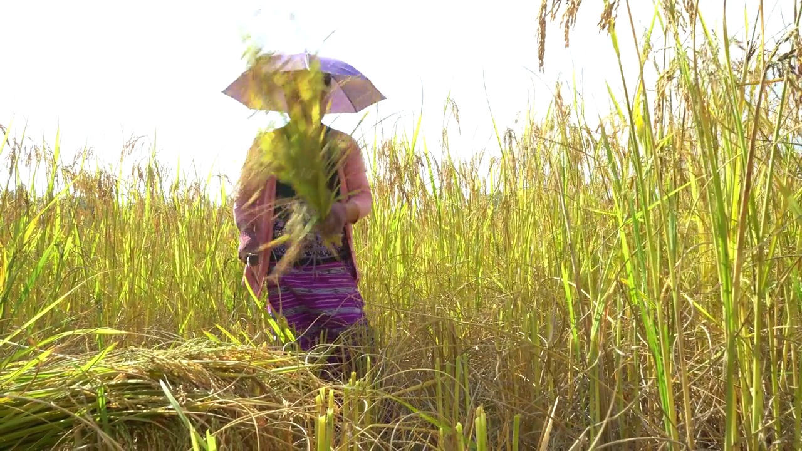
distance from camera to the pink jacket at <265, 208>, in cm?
351.0 centimetres

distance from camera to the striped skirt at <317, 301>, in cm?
392.9 centimetres

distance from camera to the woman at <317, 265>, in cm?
395.5 centimetres

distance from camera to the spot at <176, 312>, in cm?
428.9 centimetres

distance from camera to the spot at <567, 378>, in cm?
307.7 centimetres

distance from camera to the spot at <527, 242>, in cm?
394.9 centimetres

